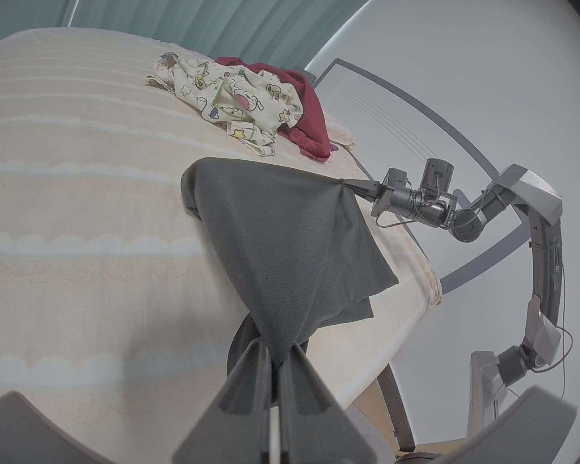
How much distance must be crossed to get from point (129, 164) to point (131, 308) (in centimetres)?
13.3

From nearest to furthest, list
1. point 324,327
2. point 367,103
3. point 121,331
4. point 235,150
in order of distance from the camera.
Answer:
1. point 121,331
2. point 324,327
3. point 235,150
4. point 367,103

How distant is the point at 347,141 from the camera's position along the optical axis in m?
0.918

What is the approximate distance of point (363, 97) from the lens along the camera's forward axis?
89.5 cm

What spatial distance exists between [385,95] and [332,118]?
0.337 meters

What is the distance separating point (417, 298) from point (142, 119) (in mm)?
632

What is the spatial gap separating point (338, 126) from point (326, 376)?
3.240ft

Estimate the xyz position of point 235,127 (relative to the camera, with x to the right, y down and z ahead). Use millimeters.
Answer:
(-85, -170, 273)

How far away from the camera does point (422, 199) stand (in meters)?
0.319

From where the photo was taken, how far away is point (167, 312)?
0.305 ft

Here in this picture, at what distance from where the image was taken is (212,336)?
10.2 cm

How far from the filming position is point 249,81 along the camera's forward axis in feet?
1.061

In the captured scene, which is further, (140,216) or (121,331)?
(140,216)

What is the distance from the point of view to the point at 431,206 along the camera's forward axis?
31.4 centimetres

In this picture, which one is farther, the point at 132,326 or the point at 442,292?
the point at 442,292

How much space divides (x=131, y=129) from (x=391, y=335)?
43.6 cm

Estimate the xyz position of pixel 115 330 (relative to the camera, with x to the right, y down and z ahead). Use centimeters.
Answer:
(-9.4, 5.2, 6.7)

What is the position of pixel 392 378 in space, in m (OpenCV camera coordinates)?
(0.495, 0.669, 0.667)

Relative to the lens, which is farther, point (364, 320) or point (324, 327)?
point (364, 320)

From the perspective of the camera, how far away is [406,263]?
1.616ft

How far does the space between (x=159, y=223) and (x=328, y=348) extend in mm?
182

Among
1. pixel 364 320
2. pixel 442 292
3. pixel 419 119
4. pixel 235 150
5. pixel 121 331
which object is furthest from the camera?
pixel 419 119

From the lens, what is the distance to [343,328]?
18.1 cm
